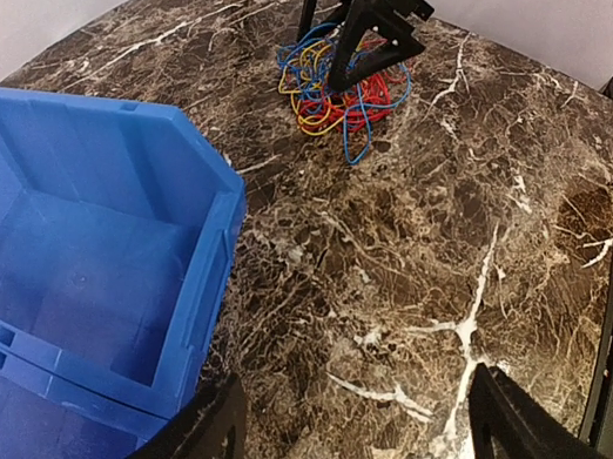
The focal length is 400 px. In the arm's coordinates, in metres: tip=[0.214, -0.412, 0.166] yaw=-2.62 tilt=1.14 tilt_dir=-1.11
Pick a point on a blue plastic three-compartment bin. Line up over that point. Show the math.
Blue plastic three-compartment bin: at (115, 209)
Spot straight below the gripper: (323, 437)
Error right in the image ≈ -0.170 m
Error up in the image ≈ 0.147 m
Image right, in the arm's axes = (cos(yaw), sin(yaw)) = (cos(-2.62), sin(-2.62)) = (-0.867, -0.498)
Image up, in the arm's axes = (-sin(yaw), cos(yaw)) = (0.498, -0.867)
Move = error right × image right + error up × image up = -0.170 × (-0.867, -0.498) + 0.147 × (0.498, -0.867) = (0.221, -0.043) m
Goal = tip + move = (0.214, -0.412) + (0.221, -0.043) = (0.435, -0.455) m
Length of the move = √(0.221² + (-0.043)²) = 0.225 m
Lined up before moving (within 0.02 m)? 0.225 ≥ 0.02, so no
